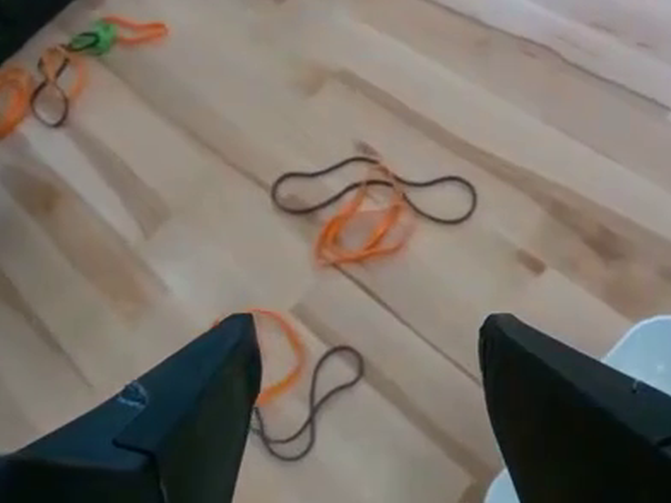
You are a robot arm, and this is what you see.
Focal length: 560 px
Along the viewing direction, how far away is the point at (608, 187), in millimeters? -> Estimated at 371mm.
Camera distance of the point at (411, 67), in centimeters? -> 44.0cm.
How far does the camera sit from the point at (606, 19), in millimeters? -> It's roughly 421mm from the lens.
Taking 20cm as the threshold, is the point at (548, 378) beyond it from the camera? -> no
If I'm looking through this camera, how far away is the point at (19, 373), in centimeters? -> The depth is 40.7cm.
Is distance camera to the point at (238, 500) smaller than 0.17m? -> no
